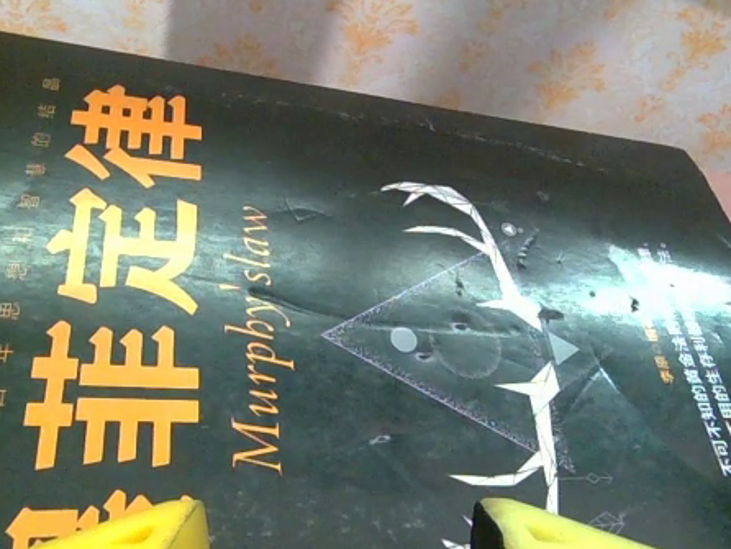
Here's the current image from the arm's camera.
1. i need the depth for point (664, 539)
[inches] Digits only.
4.9
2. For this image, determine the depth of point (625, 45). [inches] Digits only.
17.1
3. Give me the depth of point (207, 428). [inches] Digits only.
4.8
